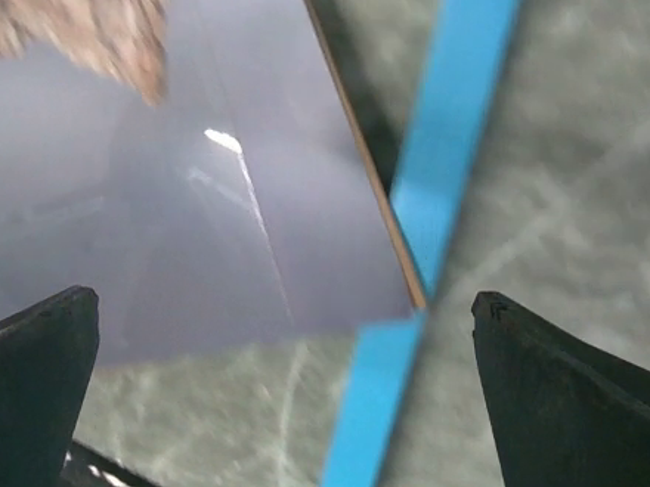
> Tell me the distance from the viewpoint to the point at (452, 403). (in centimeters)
approximately 25.1 cm
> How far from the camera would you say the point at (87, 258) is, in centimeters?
approximately 27.6 cm
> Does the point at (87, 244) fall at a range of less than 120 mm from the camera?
no
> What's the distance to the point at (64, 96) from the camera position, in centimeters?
approximately 24.4 cm
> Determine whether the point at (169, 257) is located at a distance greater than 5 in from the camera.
yes
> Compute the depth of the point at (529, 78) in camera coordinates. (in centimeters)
approximately 19.5 cm
